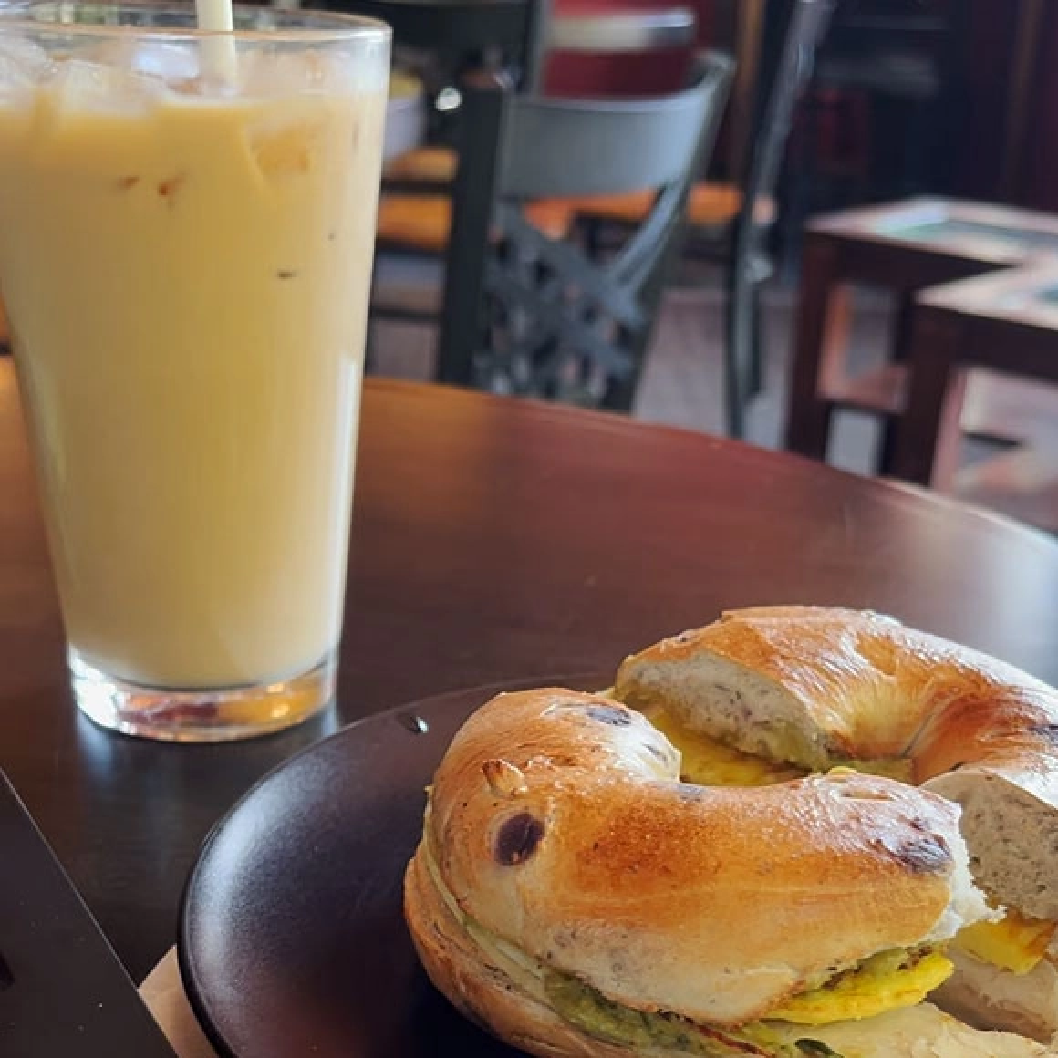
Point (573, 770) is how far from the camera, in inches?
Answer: approx. 13.9 inches
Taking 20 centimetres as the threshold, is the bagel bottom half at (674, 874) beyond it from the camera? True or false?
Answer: true
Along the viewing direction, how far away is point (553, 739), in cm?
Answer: approx. 36.4 centimetres
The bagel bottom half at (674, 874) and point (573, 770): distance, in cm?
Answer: approx. 2.7 centimetres
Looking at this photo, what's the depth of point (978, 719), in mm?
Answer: approx. 380 millimetres
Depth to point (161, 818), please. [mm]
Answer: approx. 427 millimetres
